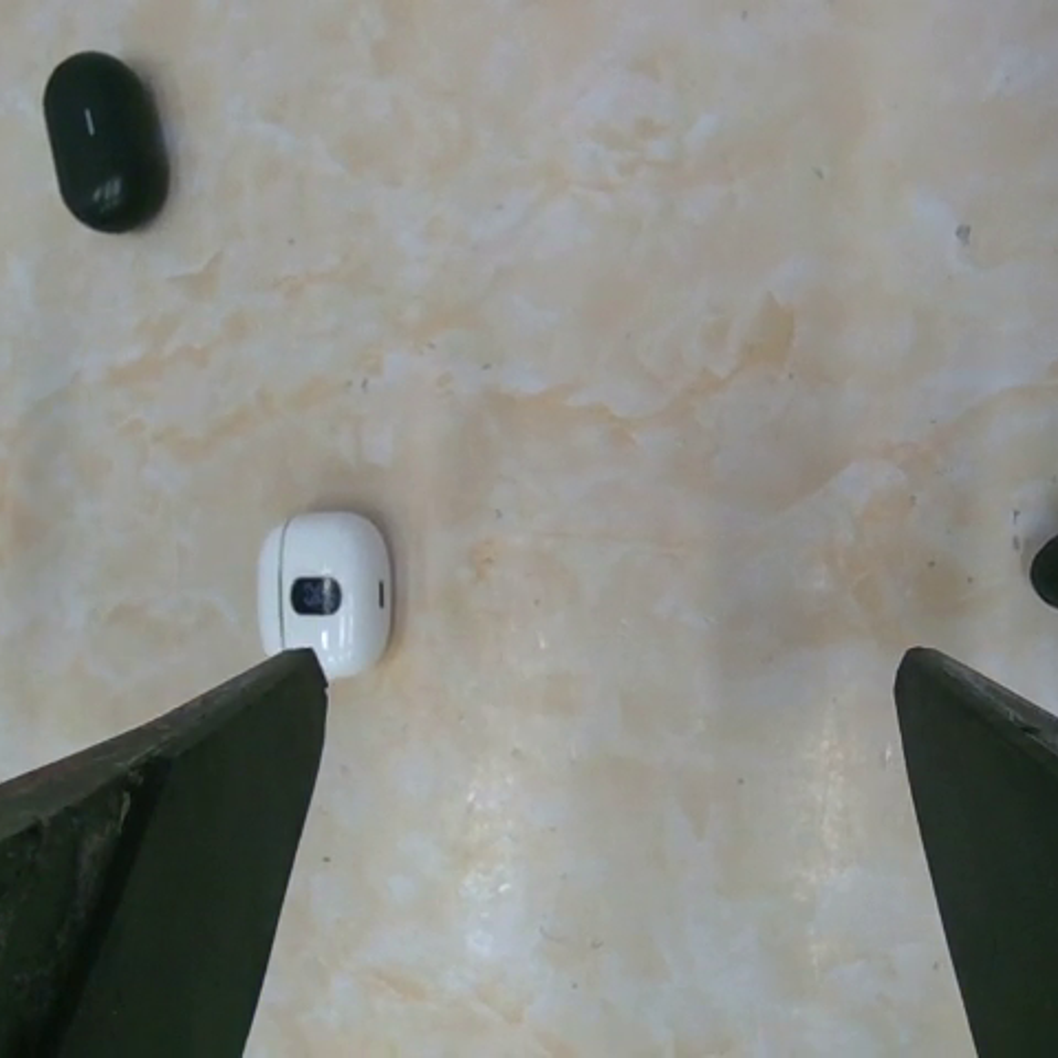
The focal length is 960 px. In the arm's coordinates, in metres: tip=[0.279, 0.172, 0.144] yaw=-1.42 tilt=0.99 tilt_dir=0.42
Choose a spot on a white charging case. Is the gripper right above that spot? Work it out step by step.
White charging case: pixel (327, 574)
Spot straight below the gripper: (786, 638)
Gap right in the picture ≈ -0.140 m
Gap up in the picture ≈ 0.018 m
Picture right, in the arm's axes = (cos(yaw), sin(yaw)) = (cos(-1.42), sin(-1.42)) = (0.150, -0.989)
Picture up, in the arm's axes = (-sin(yaw), cos(yaw)) = (0.989, 0.150)
Move = gap right × picture right + gap up × picture up = -0.140 × (0.150, -0.989) + 0.018 × (0.989, 0.150) = (-0.003, 0.141) m
Goal = tip + move = (0.279, 0.172) + (-0.003, 0.141) = (0.276, 0.313) m
Length of the move = √((-0.003)² + 0.141²) = 0.141 m
Lined up (within 0.02 m)? 0.141 ≥ 0.02, so no
